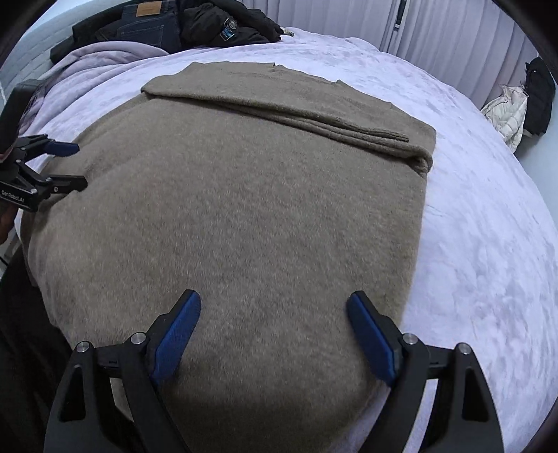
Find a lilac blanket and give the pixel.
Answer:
[89,58]

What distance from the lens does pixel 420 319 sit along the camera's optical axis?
9.2 centimetres

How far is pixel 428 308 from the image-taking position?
0.10m

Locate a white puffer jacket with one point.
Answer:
[508,110]

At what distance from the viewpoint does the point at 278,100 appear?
0.680ft

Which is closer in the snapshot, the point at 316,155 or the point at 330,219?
the point at 330,219

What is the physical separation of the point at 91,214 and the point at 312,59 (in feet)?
1.76

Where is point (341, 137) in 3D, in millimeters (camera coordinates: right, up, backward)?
(56, 81, -178)

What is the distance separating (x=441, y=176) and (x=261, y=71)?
321 millimetres

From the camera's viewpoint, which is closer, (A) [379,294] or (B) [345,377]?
(B) [345,377]

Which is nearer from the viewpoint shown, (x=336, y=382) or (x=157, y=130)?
(x=336, y=382)

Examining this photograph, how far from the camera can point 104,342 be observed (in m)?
0.07

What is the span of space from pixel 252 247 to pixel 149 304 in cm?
6.0

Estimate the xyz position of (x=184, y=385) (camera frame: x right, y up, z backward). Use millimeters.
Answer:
(-42, -69, -70)

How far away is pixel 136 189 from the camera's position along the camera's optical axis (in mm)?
125

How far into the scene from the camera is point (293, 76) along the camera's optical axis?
12.05 inches

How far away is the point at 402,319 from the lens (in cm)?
9.2

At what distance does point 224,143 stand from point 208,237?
8.8cm

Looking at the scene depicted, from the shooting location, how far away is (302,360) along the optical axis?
80 millimetres
